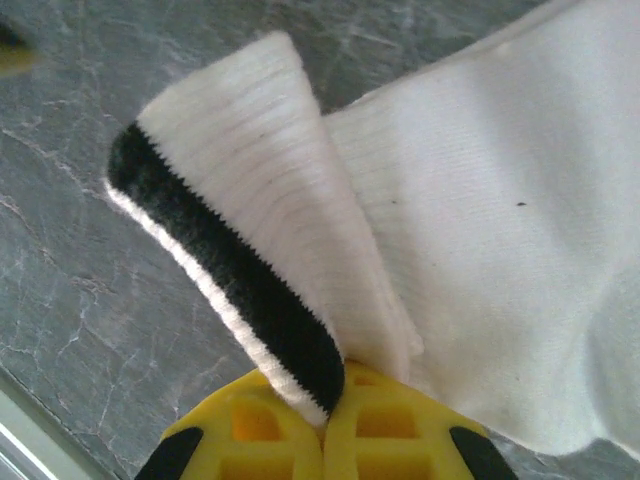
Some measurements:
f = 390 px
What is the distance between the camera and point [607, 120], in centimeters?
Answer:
about 7.1 cm
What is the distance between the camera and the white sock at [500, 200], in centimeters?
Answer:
about 8.1 cm
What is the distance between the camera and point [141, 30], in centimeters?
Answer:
about 9.1 cm
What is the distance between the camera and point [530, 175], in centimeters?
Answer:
about 7.8 cm
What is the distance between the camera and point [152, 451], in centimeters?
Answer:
about 14.6 cm
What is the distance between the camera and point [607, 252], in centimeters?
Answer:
about 7.8 cm
